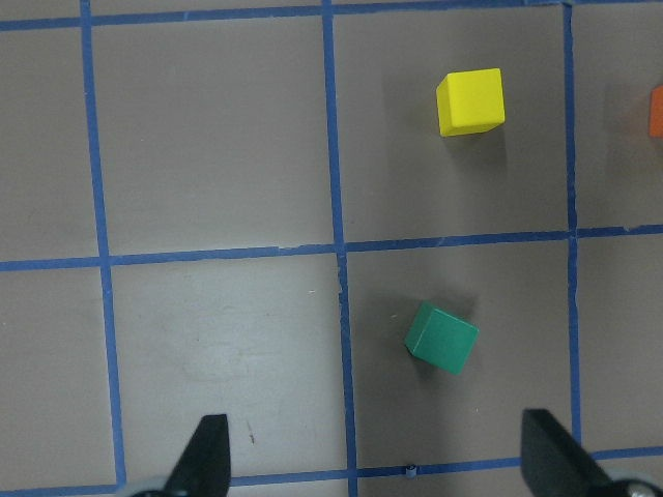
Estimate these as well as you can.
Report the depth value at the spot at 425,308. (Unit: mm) 476 mm.
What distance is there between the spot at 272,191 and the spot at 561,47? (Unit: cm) 32.8 cm.
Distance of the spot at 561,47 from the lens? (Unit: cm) 48.7 cm.
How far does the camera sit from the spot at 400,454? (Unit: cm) 50.5 cm.
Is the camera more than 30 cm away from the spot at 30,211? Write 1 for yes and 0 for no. 1
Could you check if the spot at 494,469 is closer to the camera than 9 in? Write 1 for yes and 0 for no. 0
